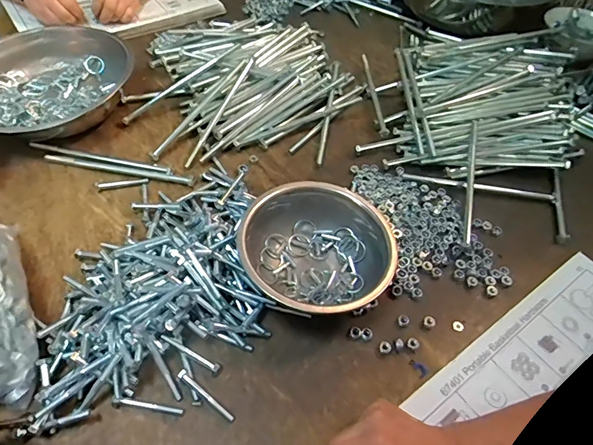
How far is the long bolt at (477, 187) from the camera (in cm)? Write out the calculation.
Endpoints: (400, 175), (555, 198)
Physical size ≈ 23.2 cm
Size in pixels = √((555 − 400)² + (198 − 175)²) = 157 px
Focal length ≈ 410 px
Distance from the camera = focal length × physical size ÷ size in pixels = 410 × 23.2 ÷ 157 = 60.6 cm
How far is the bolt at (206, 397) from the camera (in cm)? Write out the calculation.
Endpoints: (179, 371), (232, 422)
Physical size ≈ 7.2 cm
Size in pixels = √((232 − 179)² + (422 − 371)²) = 74 px
Distance from the camera = focal length × physical size ÷ size in pixels = 410 × 7.2 ÷ 74 = 39.9 cm
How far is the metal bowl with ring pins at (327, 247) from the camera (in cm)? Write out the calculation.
Endpoints: (237, 249), (398, 249)
Physical size ≈ 18.9 cm
Size in pixels = 398 − 237 = 161 px
Distance from the camera = focal length × physical size ÷ size in pixels = 410 × 18.9 ÷ 161 = 48.1 cm
